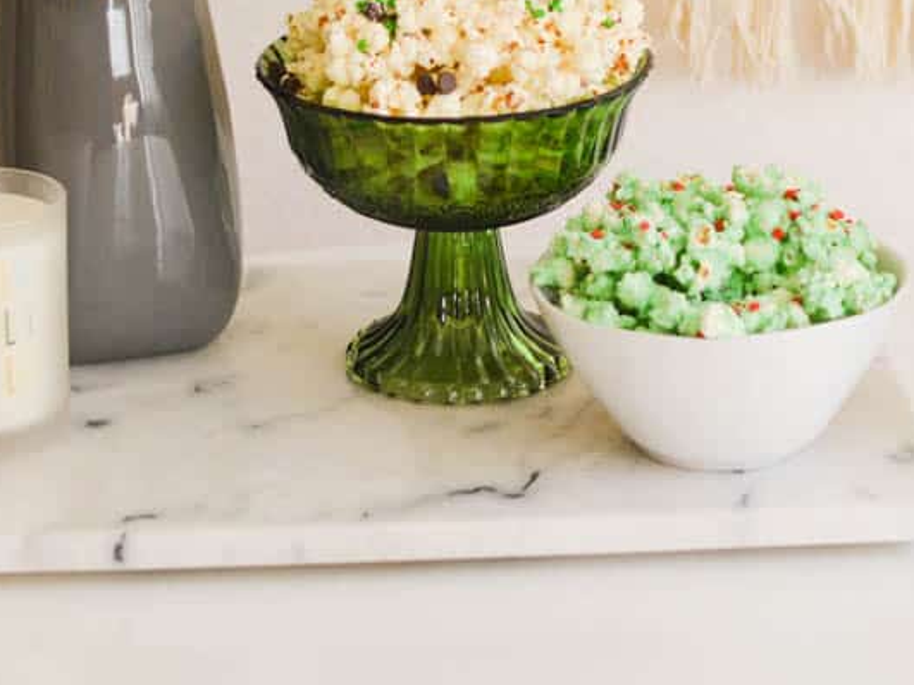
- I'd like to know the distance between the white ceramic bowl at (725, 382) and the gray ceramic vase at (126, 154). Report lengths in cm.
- 29.9 cm
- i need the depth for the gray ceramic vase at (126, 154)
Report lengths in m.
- 1.372 m
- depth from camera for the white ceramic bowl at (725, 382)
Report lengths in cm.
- 125.4 cm
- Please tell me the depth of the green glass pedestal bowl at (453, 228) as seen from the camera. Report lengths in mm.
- 1337 mm
